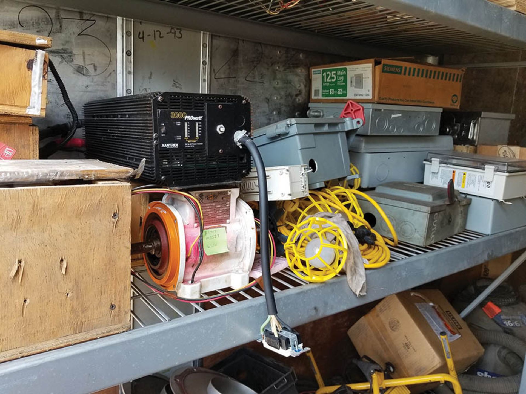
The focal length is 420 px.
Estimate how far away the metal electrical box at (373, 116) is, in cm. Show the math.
Edge pixels: (307, 116), (440, 116)
True size ≈ 38.7 cm
Size in pixels = 440 − 307 = 133 px
Depth = focal length × true size / size in pixels = 420 × 38.7 / 133 = 122.2 cm
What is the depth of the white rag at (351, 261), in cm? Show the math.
Edge pixels: (323, 211), (365, 295)
True size ≈ 17.2 cm
Size in pixels = √((365 − 323)² + (295 − 211)²) = 94 px
Depth = focal length × true size / size in pixels = 420 × 17.2 / 94 = 76.9 cm
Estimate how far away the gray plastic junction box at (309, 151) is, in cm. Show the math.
Edge pixels: (251, 133), (357, 131)
True size ≈ 24.2 cm
Size in pixels = √((357 − 251)² + (133 − 131)²) = 106 px
Depth = focal length × true size / size in pixels = 420 × 24.2 / 106 = 95.9 cm
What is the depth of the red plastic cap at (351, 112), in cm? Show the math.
Edge pixels: (340, 114), (365, 122)
True size ≈ 7.3 cm
Size in pixels = √((365 − 340)² + (122 − 114)²) = 26 px
Depth = focal length × true size / size in pixels = 420 × 7.3 / 26 = 117.9 cm
